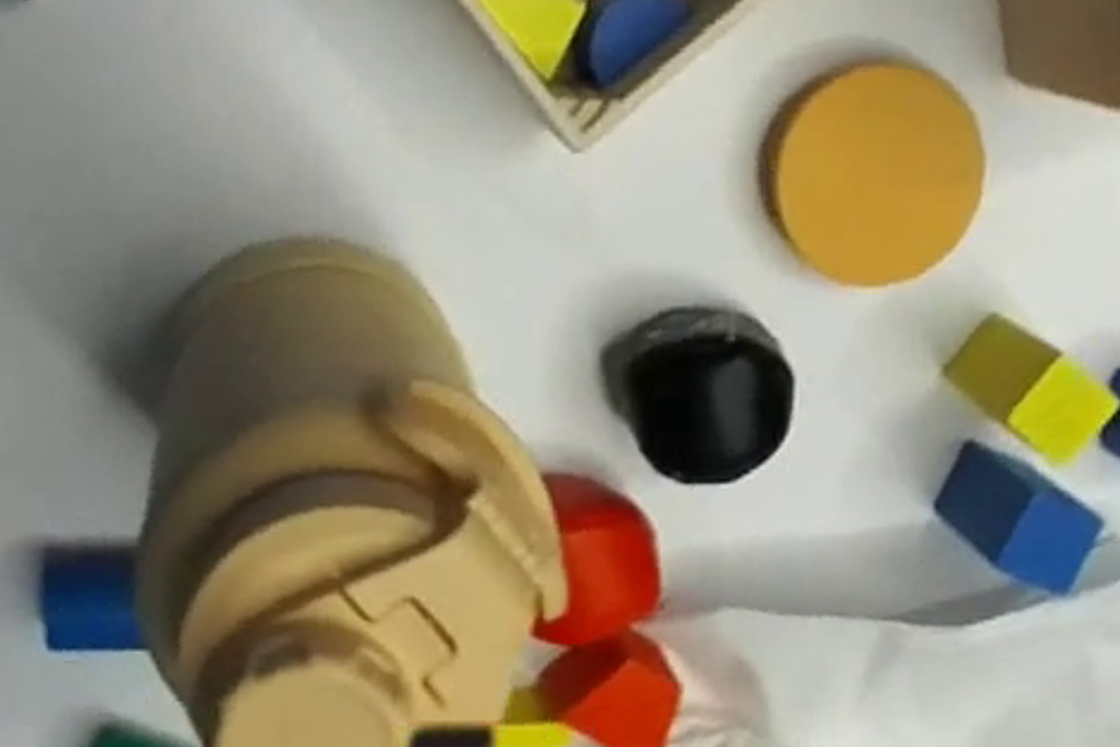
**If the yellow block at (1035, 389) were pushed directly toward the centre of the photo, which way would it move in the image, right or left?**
left

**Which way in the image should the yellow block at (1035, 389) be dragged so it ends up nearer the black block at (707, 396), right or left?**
left

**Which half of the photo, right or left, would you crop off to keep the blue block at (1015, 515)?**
left

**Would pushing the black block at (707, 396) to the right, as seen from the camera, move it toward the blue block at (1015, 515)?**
yes

